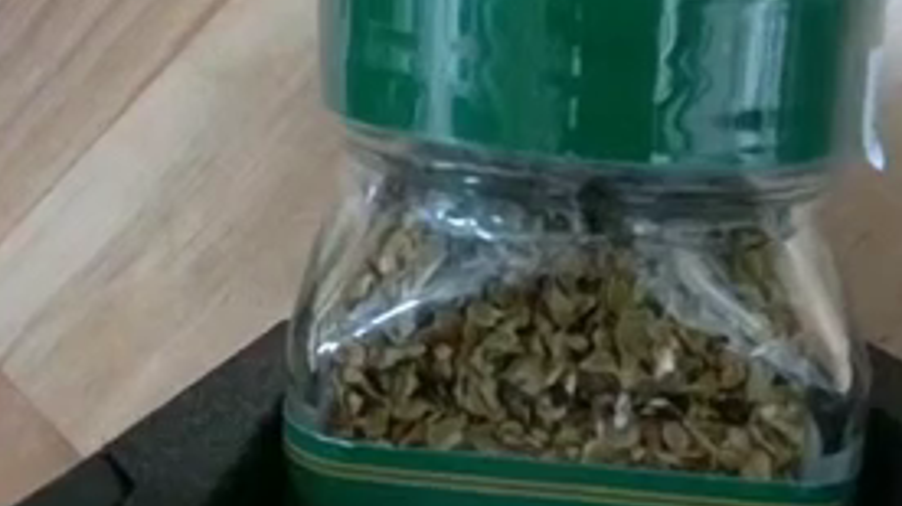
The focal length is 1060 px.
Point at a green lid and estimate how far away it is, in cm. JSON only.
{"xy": [567, 50], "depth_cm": 6.6}
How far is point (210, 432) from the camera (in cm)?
7.8
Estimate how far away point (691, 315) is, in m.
0.069
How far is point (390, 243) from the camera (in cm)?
7.4
